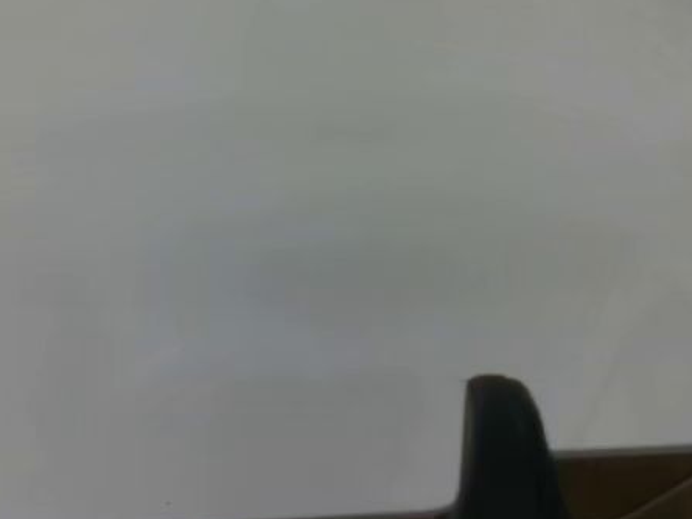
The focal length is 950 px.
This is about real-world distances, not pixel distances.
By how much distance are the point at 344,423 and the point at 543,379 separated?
100mm

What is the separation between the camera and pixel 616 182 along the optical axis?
513 mm

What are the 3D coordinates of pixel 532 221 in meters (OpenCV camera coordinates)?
(0.099, -0.020, 0.505)

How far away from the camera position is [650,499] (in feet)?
3.746

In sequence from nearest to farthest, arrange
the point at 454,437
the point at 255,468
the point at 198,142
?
the point at 454,437, the point at 255,468, the point at 198,142

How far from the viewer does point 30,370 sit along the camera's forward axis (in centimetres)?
47.7

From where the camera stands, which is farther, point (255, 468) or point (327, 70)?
point (327, 70)

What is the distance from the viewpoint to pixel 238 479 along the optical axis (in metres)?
0.455

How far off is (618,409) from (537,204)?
4.51 inches

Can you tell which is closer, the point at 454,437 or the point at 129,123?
the point at 454,437

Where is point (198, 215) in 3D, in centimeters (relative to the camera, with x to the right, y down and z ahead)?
(-7.9, -2.4, 50.8)

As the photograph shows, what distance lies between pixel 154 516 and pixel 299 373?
9.4 cm

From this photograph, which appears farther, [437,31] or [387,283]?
[437,31]

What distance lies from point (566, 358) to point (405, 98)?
0.170m

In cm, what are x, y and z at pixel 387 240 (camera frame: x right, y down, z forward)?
(2.2, -1.0, 50.2)

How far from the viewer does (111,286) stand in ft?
1.619

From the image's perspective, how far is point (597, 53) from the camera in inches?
21.48

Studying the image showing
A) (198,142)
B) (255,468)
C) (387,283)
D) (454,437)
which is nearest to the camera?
(454,437)

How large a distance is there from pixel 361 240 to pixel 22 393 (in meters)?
0.186

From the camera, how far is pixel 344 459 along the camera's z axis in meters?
0.458

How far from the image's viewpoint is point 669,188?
1.678ft

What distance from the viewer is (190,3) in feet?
1.846

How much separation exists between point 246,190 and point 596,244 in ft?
0.616
